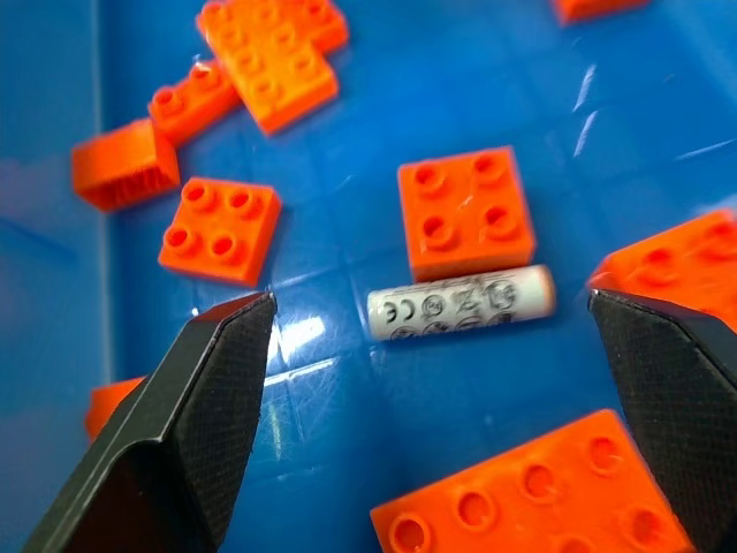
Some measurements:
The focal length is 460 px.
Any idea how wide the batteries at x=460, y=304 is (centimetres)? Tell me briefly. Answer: The breadth of the batteries at x=460, y=304 is about 1.4 cm.
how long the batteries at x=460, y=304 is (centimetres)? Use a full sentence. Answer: The true length of the batteries at x=460, y=304, not its pixel size, is 5.0 cm.
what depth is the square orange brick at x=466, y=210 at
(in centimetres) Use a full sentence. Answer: The photo places the square orange brick at x=466, y=210 at a depth of 12.7 cm.
